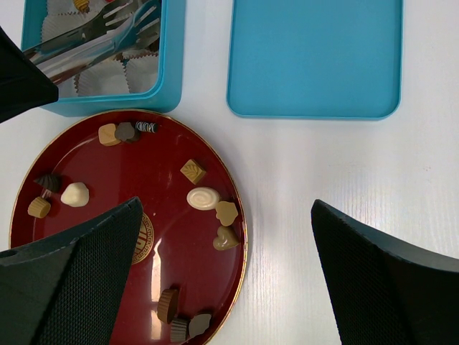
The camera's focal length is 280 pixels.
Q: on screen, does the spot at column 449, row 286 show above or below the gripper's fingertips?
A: below
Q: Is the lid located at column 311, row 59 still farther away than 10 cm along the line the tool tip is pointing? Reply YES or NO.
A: YES
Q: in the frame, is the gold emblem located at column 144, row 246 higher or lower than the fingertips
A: lower
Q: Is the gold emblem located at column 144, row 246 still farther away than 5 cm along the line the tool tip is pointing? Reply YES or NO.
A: YES
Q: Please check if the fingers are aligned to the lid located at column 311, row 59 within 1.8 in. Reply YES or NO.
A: NO
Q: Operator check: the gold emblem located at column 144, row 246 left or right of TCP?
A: left
